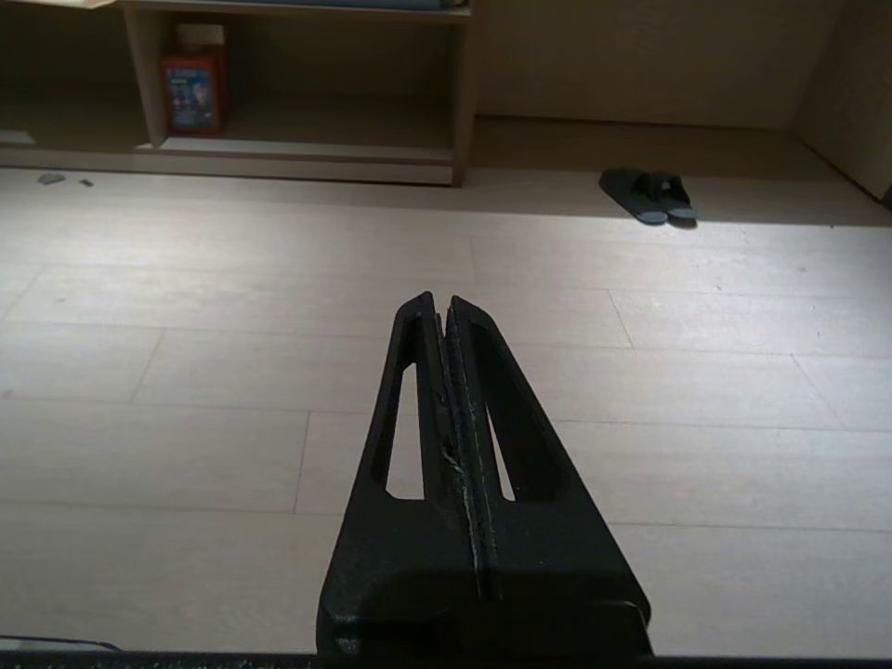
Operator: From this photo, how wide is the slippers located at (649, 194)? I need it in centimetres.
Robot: about 22 cm
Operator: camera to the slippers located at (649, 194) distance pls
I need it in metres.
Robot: about 1.61 m
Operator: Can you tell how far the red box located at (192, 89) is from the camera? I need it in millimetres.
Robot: about 1576 mm
